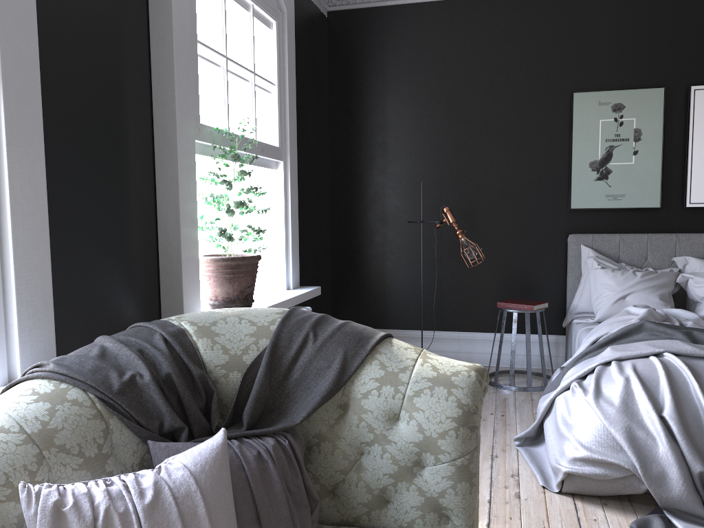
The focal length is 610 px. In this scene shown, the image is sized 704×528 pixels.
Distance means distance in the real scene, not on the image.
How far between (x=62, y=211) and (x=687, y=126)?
16.8ft

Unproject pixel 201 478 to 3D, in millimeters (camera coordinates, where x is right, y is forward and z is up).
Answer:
(-382, 1542, -513)

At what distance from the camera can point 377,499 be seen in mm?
2061

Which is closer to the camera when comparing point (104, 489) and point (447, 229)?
point (104, 489)

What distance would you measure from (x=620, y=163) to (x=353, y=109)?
8.44ft

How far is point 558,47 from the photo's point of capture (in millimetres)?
5597

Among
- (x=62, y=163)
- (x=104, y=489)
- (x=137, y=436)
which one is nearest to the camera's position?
(x=104, y=489)

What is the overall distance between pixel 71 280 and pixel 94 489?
1373 millimetres

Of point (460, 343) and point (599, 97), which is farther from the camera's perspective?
point (460, 343)

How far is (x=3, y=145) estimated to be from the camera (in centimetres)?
203

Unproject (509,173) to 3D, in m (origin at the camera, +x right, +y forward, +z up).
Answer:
(1.50, 5.81, 0.98)

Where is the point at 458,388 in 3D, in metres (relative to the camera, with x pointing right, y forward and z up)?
(0.36, 2.05, -0.38)

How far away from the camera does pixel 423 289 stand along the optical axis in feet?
20.1

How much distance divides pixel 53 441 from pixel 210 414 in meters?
0.50

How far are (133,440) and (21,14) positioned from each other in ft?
4.92

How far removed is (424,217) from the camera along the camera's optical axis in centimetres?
605

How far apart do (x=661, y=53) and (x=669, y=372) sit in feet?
11.3

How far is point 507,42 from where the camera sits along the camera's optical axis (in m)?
5.70

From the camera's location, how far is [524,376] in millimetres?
5599

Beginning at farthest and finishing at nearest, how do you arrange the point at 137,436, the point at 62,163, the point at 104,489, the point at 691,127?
the point at 691,127 → the point at 62,163 → the point at 137,436 → the point at 104,489

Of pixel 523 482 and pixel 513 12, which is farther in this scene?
pixel 513 12

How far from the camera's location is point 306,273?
557cm

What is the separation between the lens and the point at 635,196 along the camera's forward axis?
551 cm
